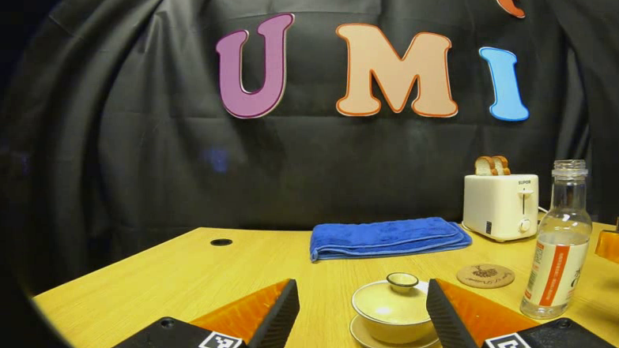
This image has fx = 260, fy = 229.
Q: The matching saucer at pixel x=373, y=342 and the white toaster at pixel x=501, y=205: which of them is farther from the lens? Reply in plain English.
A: Between the matching saucer at pixel x=373, y=342 and the white toaster at pixel x=501, y=205, the one lying at greater depth is the white toaster.
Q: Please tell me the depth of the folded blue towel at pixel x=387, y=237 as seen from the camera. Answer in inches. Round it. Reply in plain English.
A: In this image, the depth of the folded blue towel at pixel x=387, y=237 is roughly 20 in.
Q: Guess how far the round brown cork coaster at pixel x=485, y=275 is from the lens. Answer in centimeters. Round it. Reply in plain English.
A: The camera sees the round brown cork coaster at pixel x=485, y=275 at a depth of 27 cm.
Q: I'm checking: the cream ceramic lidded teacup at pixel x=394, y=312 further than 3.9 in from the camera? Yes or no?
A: Yes
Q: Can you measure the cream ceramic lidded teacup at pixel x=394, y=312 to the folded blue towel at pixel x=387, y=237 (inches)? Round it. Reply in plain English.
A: Taking depth into account, the cream ceramic lidded teacup at pixel x=394, y=312 and the folded blue towel at pixel x=387, y=237 are 14 in apart.
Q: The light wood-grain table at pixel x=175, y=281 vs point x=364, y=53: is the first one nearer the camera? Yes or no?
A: Yes
